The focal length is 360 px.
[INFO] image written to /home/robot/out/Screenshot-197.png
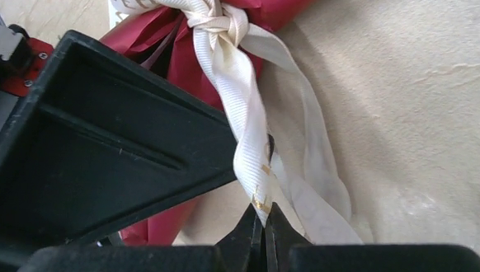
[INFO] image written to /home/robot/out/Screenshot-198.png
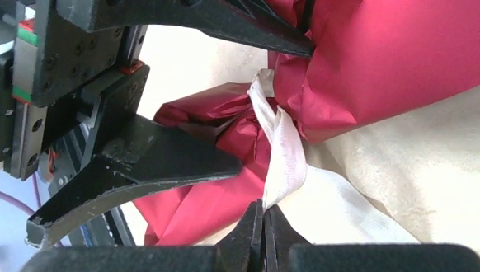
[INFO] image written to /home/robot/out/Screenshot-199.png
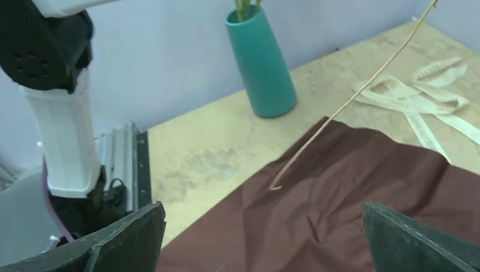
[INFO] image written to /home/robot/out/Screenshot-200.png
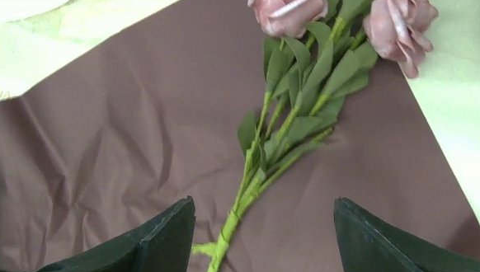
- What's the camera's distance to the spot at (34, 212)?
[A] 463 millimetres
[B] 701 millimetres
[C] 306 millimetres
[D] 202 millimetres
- C
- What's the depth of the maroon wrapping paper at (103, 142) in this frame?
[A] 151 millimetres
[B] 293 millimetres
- B
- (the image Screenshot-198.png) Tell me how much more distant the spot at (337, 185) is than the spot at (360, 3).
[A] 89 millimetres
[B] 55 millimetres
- A
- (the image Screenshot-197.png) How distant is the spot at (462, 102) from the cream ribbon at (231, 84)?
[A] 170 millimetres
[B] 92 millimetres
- B
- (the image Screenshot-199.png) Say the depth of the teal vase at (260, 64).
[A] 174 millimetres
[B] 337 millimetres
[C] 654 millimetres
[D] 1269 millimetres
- C
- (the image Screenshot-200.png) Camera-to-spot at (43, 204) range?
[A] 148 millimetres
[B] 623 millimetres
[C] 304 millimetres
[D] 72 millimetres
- C
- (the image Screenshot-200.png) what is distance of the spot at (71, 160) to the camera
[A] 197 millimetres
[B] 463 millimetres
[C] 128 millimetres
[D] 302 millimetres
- D
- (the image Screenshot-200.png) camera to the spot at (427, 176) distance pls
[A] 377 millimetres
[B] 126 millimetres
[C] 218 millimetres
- C
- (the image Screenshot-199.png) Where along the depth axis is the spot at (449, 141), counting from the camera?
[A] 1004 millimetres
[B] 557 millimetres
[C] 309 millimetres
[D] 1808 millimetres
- B
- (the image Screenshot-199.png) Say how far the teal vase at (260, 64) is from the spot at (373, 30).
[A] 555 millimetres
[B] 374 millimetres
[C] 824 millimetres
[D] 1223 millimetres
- B
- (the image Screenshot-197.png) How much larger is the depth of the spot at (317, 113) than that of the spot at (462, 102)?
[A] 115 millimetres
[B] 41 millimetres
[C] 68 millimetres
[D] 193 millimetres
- B
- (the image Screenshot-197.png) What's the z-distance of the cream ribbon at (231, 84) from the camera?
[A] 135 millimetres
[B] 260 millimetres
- A
